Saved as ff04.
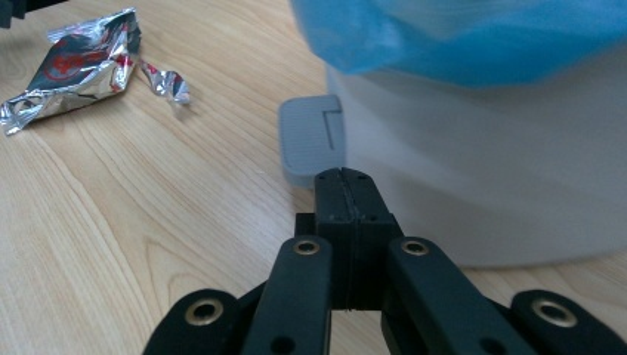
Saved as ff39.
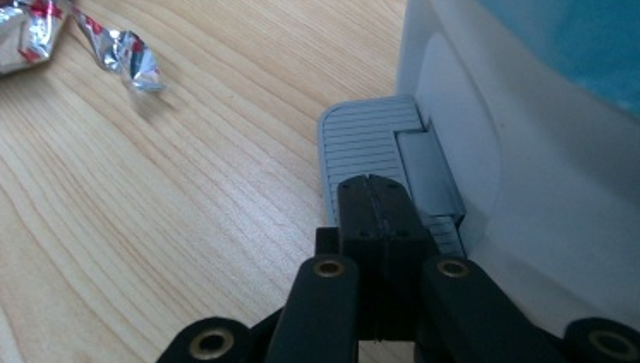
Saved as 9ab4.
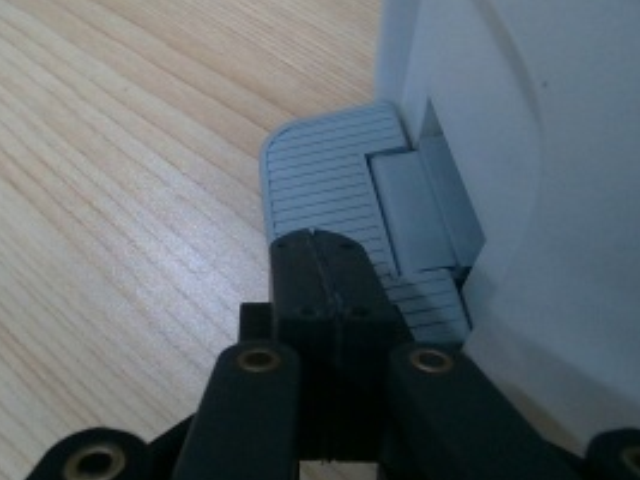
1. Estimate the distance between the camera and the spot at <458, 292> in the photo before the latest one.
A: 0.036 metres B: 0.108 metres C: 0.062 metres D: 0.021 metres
C: 0.062 metres
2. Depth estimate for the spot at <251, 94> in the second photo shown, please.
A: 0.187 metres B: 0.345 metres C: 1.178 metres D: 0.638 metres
A: 0.187 metres
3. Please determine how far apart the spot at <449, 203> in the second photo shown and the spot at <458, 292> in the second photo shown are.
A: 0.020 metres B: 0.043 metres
B: 0.043 metres
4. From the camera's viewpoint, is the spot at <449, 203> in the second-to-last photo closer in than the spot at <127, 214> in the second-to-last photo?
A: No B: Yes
B: Yes
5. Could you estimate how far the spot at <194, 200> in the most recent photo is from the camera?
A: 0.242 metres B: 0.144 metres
B: 0.144 metres
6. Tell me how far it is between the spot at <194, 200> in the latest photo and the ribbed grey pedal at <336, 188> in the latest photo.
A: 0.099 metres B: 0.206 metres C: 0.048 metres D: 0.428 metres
C: 0.048 metres
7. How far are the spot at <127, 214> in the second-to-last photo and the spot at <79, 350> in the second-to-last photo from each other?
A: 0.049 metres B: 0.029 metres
A: 0.049 metres
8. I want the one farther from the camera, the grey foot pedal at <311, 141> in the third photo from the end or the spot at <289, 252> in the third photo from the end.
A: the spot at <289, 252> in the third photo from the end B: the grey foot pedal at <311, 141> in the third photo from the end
B: the grey foot pedal at <311, 141> in the third photo from the end
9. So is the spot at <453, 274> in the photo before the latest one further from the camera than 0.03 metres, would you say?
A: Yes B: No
A: Yes
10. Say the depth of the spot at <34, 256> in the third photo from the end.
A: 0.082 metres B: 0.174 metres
B: 0.174 metres
